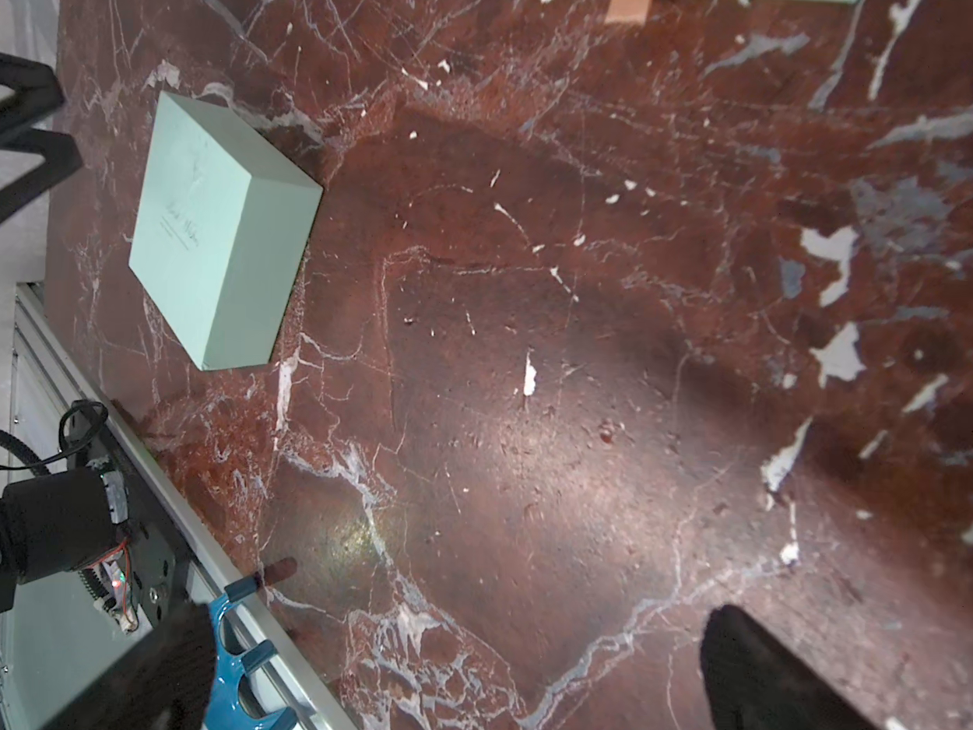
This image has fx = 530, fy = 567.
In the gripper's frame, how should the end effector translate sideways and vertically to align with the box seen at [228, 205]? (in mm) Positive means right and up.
[-96, 32]

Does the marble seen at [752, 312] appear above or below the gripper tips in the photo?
above

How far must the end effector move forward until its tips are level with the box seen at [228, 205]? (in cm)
15.4

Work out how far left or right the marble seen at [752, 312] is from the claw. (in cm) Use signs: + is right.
7.5

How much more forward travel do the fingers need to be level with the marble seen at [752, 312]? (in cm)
5.9

